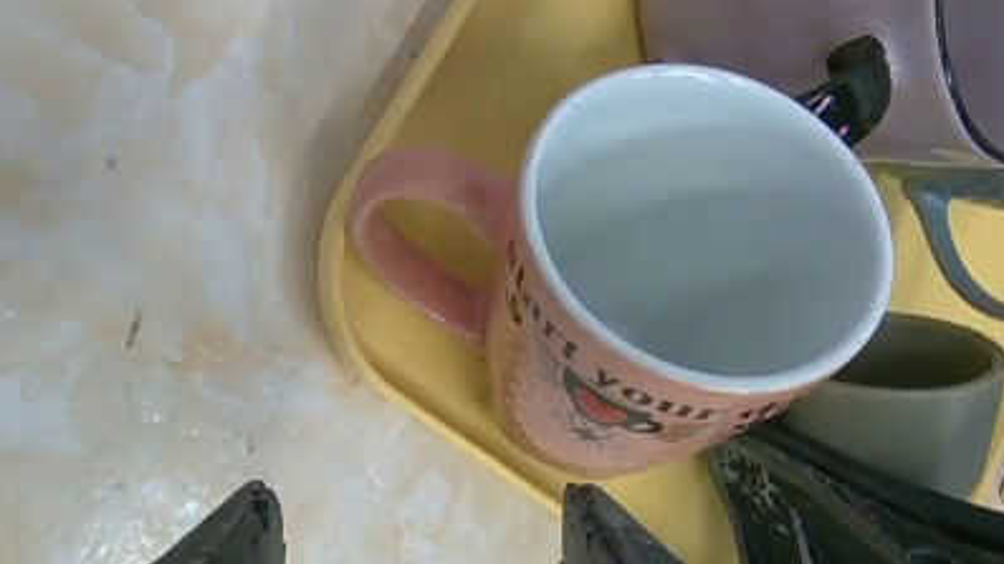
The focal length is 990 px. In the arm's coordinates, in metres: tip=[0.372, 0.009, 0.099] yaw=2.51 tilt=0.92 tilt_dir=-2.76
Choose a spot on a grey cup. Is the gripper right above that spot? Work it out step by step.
Grey cup: at (914, 408)
Going straight down, the gripper lands at: (212, 432)
Error right in the picture ≈ 0.183 m
Error up in the picture ≈ -0.004 m
Picture right, in the arm's axes = (cos(yaw), sin(yaw)) = (cos(2.51), sin(2.51)) = (-0.807, 0.590)
Picture up, in the arm's axes = (-sin(yaw), cos(yaw)) = (-0.590, -0.807)
Move = error right * picture right + error up * picture up = 0.183 * (-0.807, 0.590) + (-0.004) * (-0.590, -0.807) = (-0.145, 0.111) m
Target = tip + move = (0.372, 0.009) + (-0.145, 0.111) = (0.227, 0.120) m
Length of the move = sqrt((-0.145)^2 + 0.111^2) = 0.183 m
Lined up (within 0.02 m)? 0.183 >= 0.02, so no
